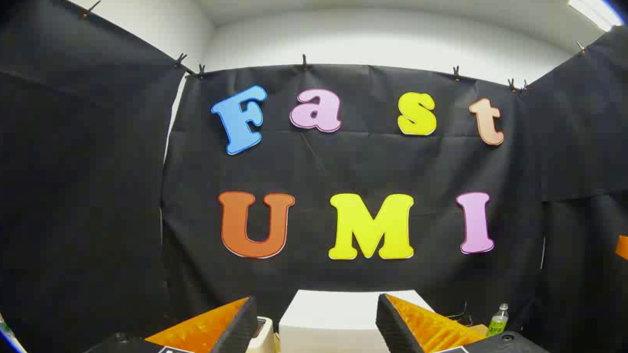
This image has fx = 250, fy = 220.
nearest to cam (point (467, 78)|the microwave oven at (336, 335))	the microwave oven at (336, 335)
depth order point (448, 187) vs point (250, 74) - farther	point (250, 74)
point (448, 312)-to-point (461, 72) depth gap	281 mm
